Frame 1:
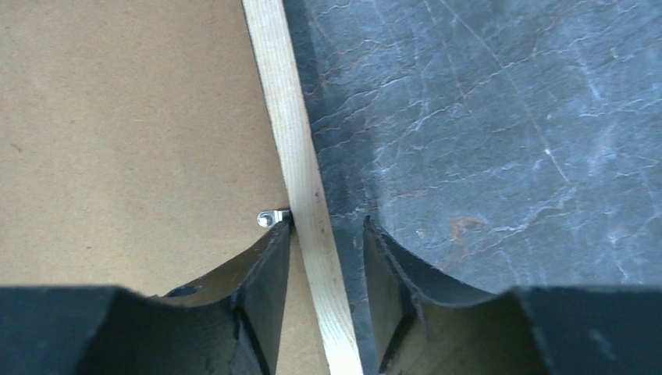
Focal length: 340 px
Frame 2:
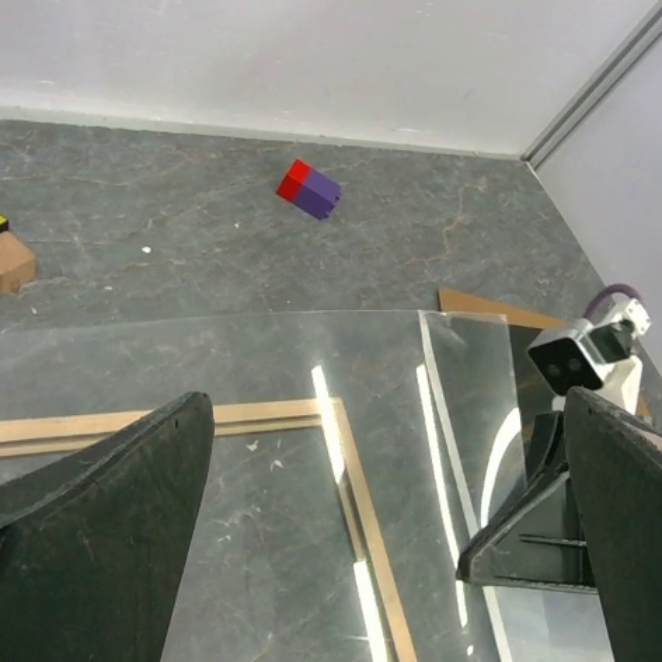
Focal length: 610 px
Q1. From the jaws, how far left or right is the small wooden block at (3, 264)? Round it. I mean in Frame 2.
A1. I need to move sideways to line up with the small wooden block at (3, 264), and the move is 28 cm to the left.

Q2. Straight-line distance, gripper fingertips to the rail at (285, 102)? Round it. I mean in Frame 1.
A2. The distance separating the rail at (285, 102) from the fingertips is 6 cm.

